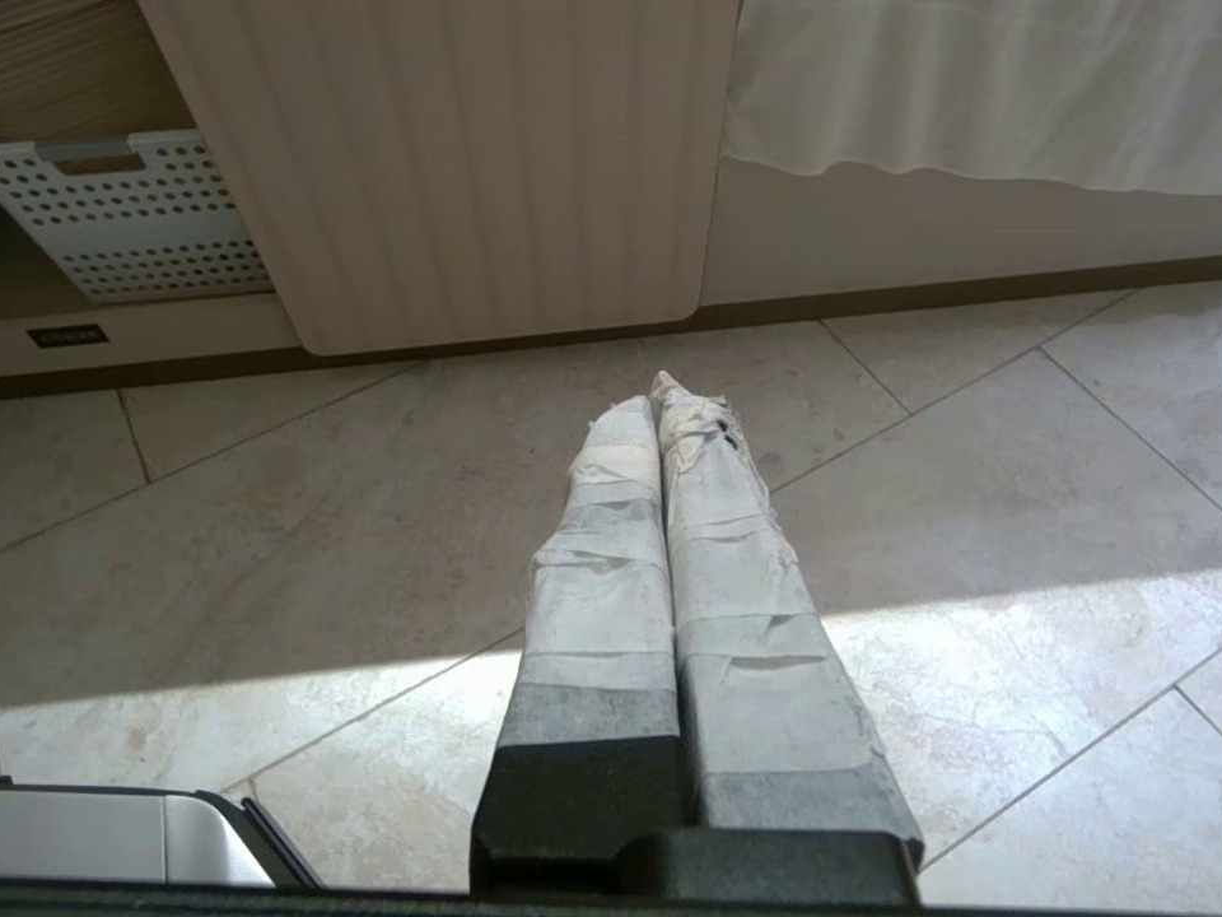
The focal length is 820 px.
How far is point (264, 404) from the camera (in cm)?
87.4
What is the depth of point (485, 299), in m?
0.800
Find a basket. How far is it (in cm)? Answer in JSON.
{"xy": [136, 227], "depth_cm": 77.1}
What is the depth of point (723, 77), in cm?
61.2
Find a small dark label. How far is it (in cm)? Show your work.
Pixel: (69, 335)
Opposite edges: (34, 339), (104, 333)
Size in pixels = sqrt((104 - 34)**2 + (339 - 333)**2) = 70 px
Real size ~ 7.0 cm
Distance = focal length * real size / size in pixels = 820 * 7.0 / 70 = 82.0 cm
